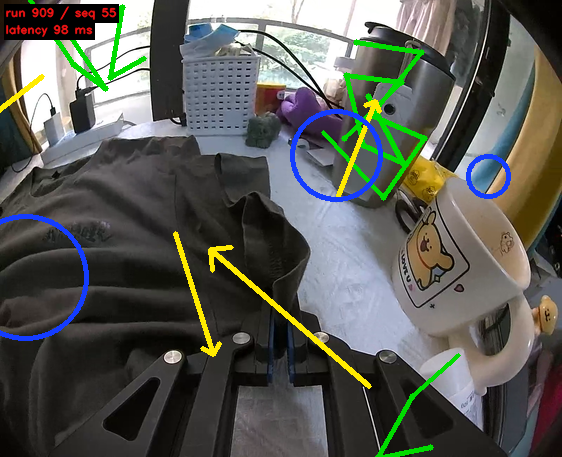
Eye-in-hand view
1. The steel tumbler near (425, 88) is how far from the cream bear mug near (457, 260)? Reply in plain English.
Taking depth into account, the cream bear mug near (457, 260) and the steel tumbler near (425, 88) are 11.5 cm apart.
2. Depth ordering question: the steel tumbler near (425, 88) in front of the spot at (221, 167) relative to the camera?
yes
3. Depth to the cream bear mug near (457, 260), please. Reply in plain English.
The estimated depth of the cream bear mug near (457, 260) from the camera is 8.6 cm.
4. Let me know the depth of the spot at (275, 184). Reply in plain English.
From the lens, the spot at (275, 184) is about 20.2 cm away.
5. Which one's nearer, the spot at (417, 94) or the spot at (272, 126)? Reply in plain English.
Between the spot at (417, 94) and the spot at (272, 126), the one closer to the camera is the spot at (417, 94).
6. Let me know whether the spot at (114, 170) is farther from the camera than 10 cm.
yes
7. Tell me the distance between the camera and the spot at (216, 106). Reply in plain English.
Relative to the camera, the spot at (216, 106) sits at a depth of 23.3 cm.
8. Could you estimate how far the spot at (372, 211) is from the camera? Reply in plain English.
In this image, the depth of the spot at (372, 211) is roughly 19.4 cm.
